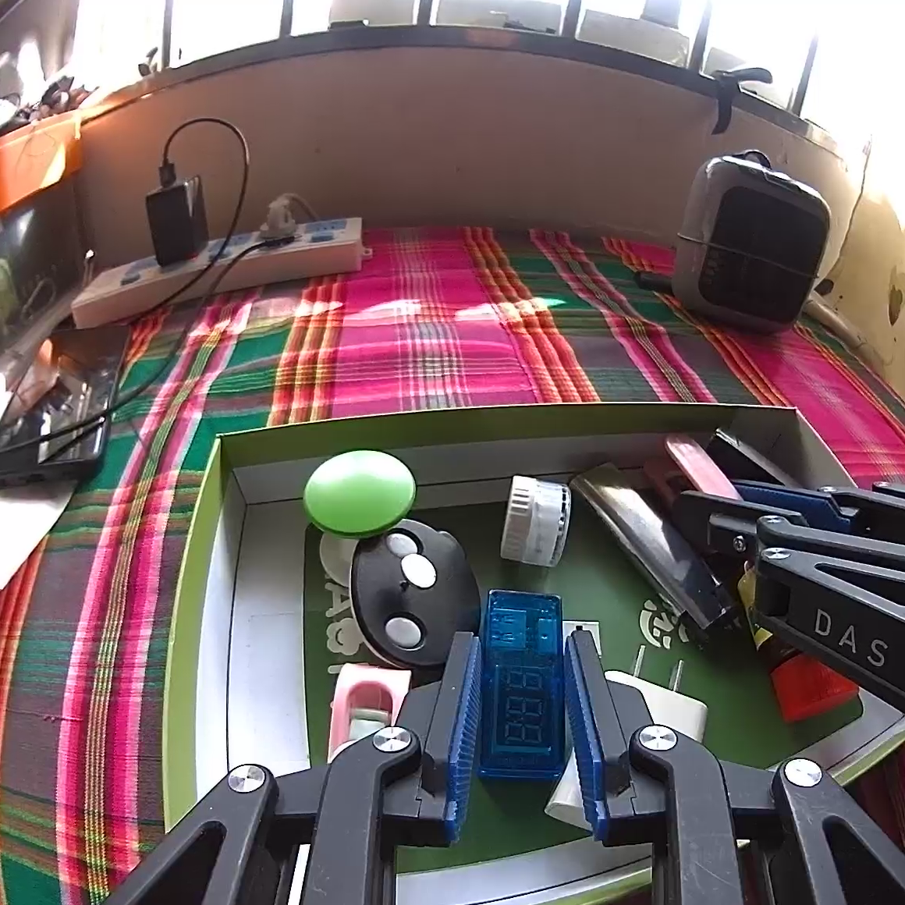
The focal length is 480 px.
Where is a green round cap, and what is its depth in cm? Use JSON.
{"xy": [360, 492], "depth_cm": 13.4}
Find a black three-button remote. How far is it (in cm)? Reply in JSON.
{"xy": [415, 594], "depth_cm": 12.8}
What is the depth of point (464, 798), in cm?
7.8
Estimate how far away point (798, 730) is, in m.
0.13
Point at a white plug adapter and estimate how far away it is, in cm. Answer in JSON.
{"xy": [665, 699], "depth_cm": 11.6}
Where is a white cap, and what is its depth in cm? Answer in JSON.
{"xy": [536, 519], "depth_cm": 14.5}
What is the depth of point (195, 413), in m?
0.19
